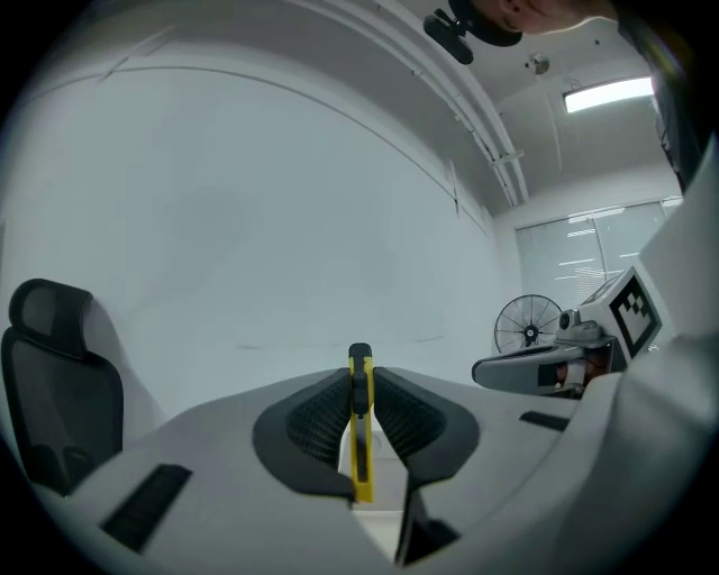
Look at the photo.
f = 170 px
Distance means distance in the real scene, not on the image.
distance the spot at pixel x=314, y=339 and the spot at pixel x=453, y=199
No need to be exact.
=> They're about 147 cm apart.
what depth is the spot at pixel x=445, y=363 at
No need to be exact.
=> Its depth is about 93 cm.
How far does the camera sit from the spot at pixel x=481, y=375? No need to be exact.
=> Looks like 13 cm.
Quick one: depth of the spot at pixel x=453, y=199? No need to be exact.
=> Roughly 122 cm.
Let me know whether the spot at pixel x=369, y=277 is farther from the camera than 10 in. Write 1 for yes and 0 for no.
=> 1
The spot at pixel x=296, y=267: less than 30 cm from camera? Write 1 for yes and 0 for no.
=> 0
